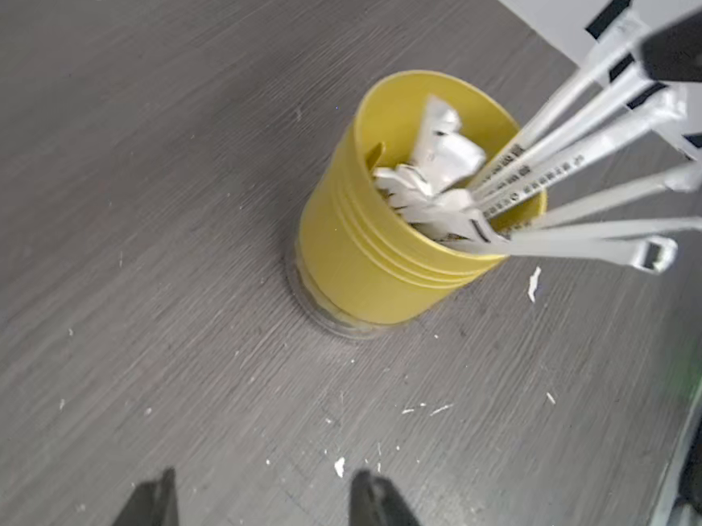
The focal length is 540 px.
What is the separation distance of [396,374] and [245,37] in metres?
0.315

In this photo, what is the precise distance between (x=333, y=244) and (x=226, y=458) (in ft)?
0.477

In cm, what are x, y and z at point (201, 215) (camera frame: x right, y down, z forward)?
(-11.6, -3.5, 40.2)

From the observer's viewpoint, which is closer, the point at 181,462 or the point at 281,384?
the point at 181,462

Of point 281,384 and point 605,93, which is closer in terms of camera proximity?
point 605,93

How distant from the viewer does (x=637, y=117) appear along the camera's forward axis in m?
0.293

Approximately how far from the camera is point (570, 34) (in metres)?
0.726

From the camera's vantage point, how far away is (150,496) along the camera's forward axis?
0.091 metres

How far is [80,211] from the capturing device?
1.194ft

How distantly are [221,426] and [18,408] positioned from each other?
126mm

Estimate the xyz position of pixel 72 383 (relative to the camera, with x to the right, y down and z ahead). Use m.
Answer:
(-0.176, 0.071, 0.324)

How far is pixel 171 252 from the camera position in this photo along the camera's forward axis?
1.252 ft

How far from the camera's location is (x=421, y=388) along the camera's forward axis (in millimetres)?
426

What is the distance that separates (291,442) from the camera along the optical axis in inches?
14.57

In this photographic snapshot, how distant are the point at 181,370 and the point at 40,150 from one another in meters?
0.189

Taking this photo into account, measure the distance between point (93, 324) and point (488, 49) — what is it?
49.9 centimetres

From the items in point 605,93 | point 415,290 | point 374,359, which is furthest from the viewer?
point 374,359

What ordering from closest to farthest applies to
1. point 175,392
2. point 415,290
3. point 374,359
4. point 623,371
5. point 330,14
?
point 415,290
point 175,392
point 374,359
point 623,371
point 330,14

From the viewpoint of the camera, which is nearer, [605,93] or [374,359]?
[605,93]

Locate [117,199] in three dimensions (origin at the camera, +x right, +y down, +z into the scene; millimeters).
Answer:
(-176, -44, 379)

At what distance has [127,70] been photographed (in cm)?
42.4

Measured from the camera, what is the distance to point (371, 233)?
30.2 centimetres

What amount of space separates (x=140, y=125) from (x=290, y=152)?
0.421ft
